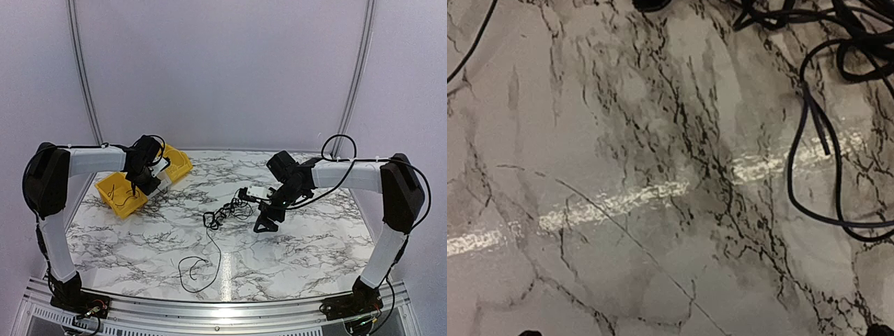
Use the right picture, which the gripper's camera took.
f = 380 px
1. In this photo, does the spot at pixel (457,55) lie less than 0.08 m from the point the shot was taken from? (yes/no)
No
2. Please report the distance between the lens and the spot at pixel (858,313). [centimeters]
13.8 cm
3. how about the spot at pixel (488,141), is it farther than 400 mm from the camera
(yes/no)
No
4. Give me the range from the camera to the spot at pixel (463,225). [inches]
6.2 in
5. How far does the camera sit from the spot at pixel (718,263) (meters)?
0.145 m
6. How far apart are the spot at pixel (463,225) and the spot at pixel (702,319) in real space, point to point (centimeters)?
11.5 cm
